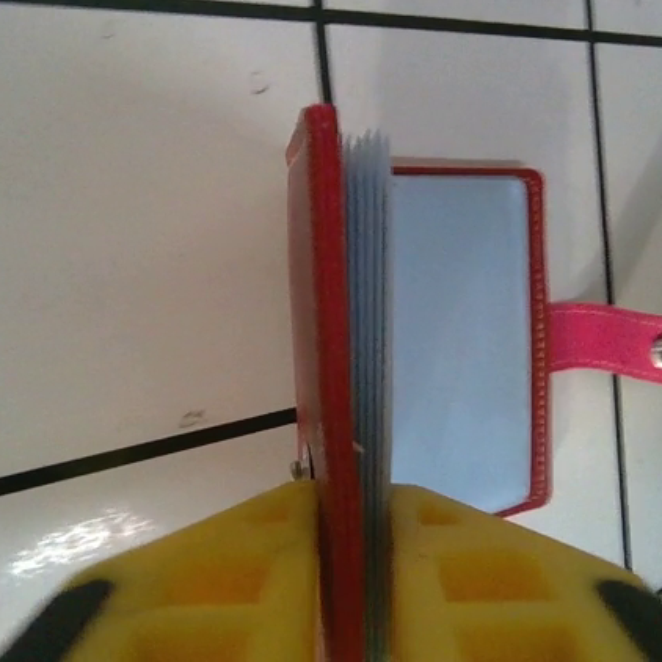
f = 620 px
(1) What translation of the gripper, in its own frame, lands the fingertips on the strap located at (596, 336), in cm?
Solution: right: 7.9 centimeters, then down: 2.8 centimeters, then forward: 10.0 centimeters
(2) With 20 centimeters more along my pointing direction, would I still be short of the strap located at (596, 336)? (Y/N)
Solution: N
